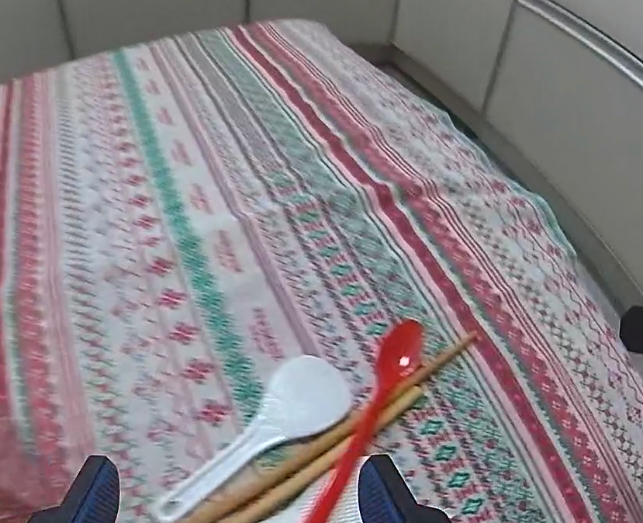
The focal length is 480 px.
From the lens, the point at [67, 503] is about 7.6cm away.
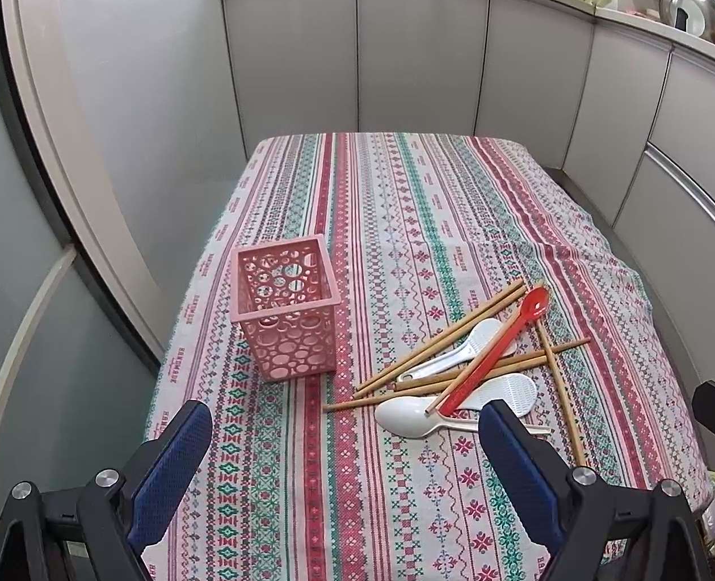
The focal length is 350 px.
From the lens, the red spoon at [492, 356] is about 30.7cm away.
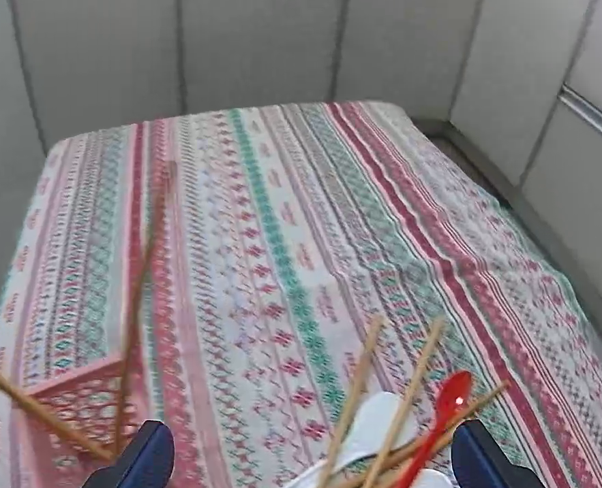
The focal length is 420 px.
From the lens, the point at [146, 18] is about 84.4cm away.
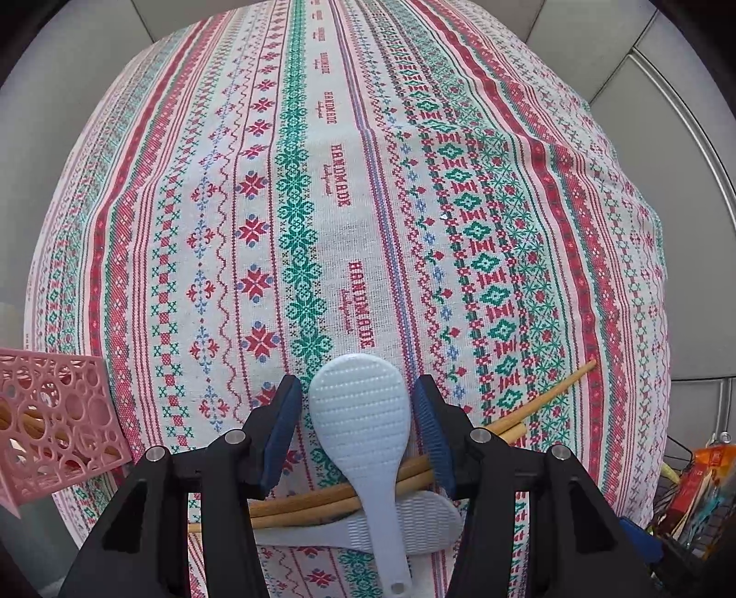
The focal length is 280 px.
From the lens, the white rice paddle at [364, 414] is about 11.6cm away.
